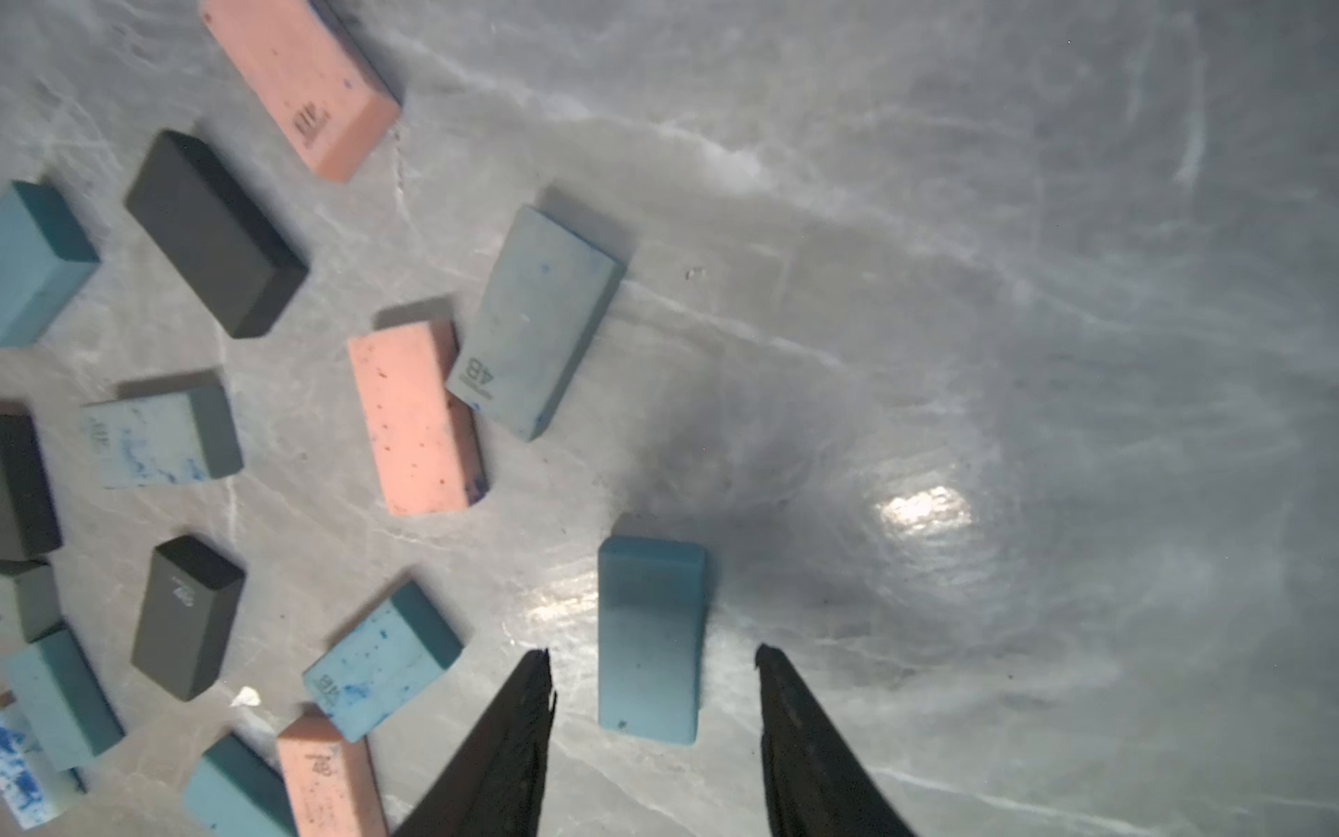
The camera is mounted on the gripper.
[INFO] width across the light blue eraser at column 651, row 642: 2.6 cm
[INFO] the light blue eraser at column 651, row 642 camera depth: 11.3 cm
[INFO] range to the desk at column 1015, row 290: 9.4 cm
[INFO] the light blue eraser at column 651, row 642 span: 4.7 cm
